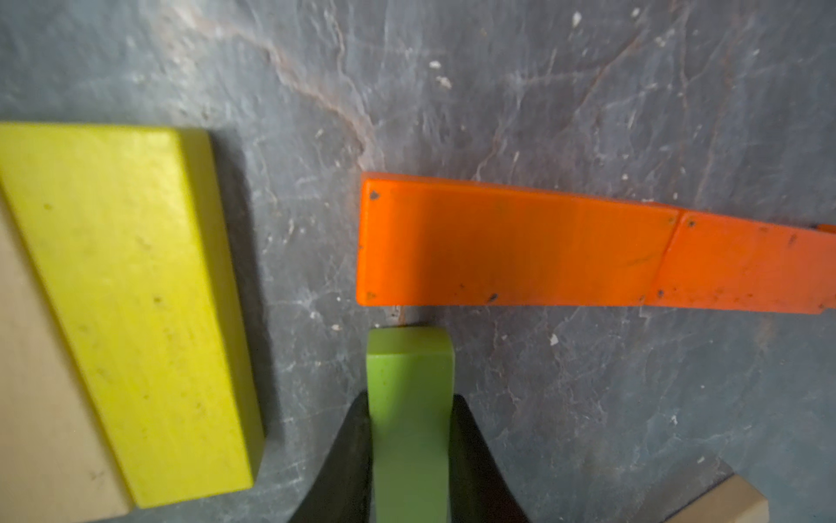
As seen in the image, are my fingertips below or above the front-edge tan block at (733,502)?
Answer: Above
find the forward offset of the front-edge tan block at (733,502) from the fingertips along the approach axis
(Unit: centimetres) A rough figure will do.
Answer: Approximately 3 centimetres
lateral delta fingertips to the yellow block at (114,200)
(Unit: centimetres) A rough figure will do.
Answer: Left by 6 centimetres
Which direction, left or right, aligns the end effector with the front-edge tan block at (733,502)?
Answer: Right
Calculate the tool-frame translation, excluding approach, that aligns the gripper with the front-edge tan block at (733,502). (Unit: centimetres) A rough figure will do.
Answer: Right by 19 centimetres; down by 11 centimetres
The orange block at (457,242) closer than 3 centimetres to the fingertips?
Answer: Nope
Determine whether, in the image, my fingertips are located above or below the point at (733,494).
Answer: Above
